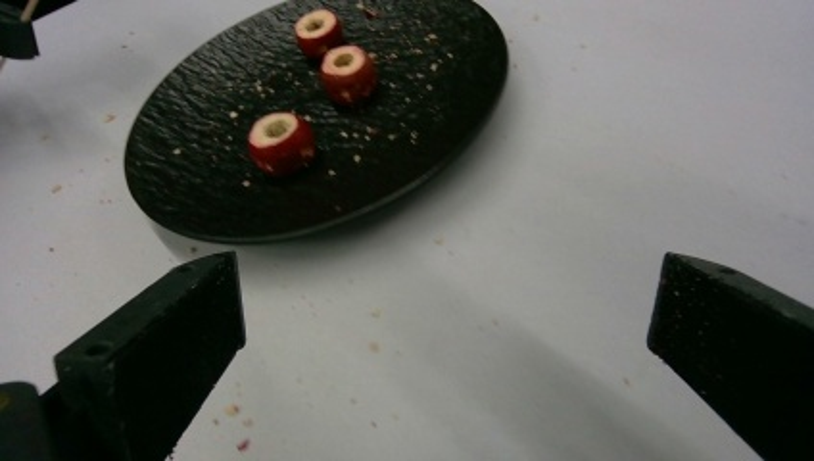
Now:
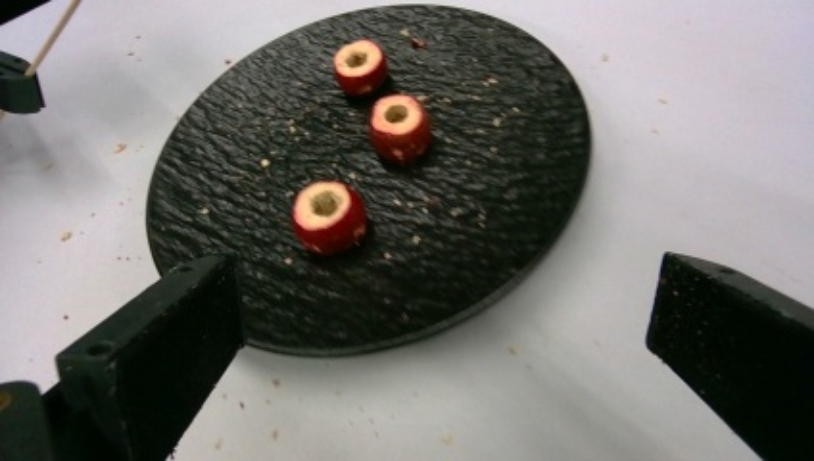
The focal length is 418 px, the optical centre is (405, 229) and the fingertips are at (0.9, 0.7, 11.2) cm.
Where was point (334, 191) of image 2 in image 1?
[285, 119]
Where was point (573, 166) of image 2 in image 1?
[491, 87]
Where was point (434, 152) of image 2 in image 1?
[380, 96]
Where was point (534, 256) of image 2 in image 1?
[452, 153]
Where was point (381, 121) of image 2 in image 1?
[329, 67]
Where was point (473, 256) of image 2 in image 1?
[403, 165]
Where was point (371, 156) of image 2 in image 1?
[325, 103]
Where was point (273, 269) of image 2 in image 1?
[232, 190]
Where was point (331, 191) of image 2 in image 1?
[282, 119]
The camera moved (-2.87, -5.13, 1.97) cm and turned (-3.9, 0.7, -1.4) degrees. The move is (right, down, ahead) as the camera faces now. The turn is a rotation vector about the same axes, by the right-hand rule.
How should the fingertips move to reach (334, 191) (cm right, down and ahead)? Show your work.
Match in image 1: (285, 119)
Lens distortion: small
Without the rotation = (285, 119) rotated by (3.9, -0.7, 1.4) degrees = (280, 84)
Disparity in y = 84 - 191 = -107 px
Pixels from centre = 84 - 229 = -145 px
Depth = (focal length · move down - pixels from centre · move ahead) / disparity = (418 · (-5.13) - (-145) · 1.97) / (-107) = (-2144.34 - (-285.65)) / (-107) = -1858.69 / (-107) = 17.4 cm
Right of the camera = (x - centre x) · depth / focal length = (334 - 405) · 17.4 / 418 = -3.0 cm
Down from the camera = (y - centre y) · depth / focal length = (191 - 229) · 17.4 / 418 = -1.6 cm
Offset = (right, down, depth) - fingertips = (-3.0, -1.6, 17.4) - (0.9, 0.7, 11.2) = (-3.9, -2.3, 6.2) cm
If I closed now, would that point be between the fingertips? no
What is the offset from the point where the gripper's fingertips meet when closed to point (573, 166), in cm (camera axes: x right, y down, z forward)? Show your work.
Match in image 1: (491, 87)
Lens distortion: small
Without the rotation = (491, 87) rotated by (3.9, -0.7, 1.4) degrees = (492, 57)
Disparity in y = 57 - 166 = -109 px
Pixels from centre = 57 - 229 = -172 px
Depth = (focal length · move down - pixels from centre · move ahead) / disparity = (418 · (-5.13) - (-172) · 1.97) / (-109) = (-2144.34 - (-338.84)) / (-109) = -1805.5 / (-109) = 16.6 cm
Right of the camera = (x - centre x) · depth / focal length = (573 - 405) · 16.6 / 418 = 6.7 cm
Down from the camera = (y - centre y) · depth / focal length = (166 - 229) · 16.6 / 418 = -2.5 cm
Offset = (right, down, depth) - fingertips = (6.7, -2.5, 16.6) - (0.9, 0.7, 11.2) = (5.8, -3.2, 5.4) cm
If I closed now, would that point be between the fingertips? no
